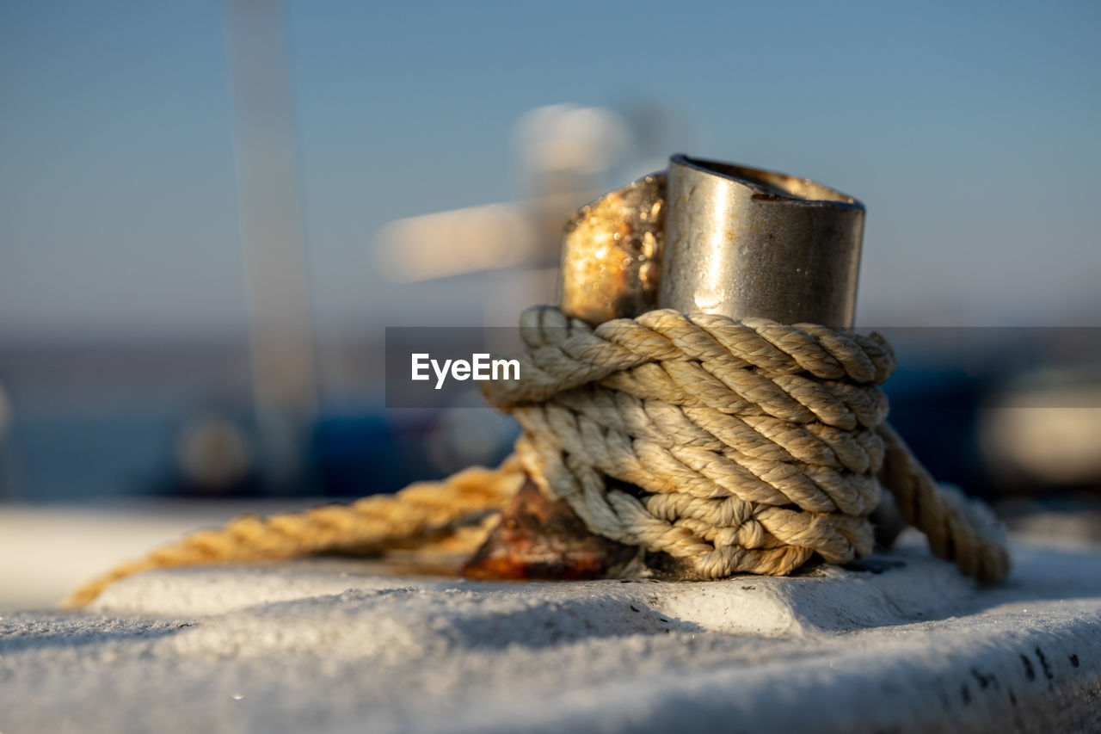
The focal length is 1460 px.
1. Test: the stainless steel post at (x=759, y=243) width greater than 10 centimetres?
No
2. Tell me if the metal bollard at (x=681, y=271) would slide into a 15 centimetres opening without touching the sides.
Yes
3. how big is the metal bollard at (x=681, y=271) lengthwise
Roughly is fine. Say it as you would aloud.
Fifteen centimetres
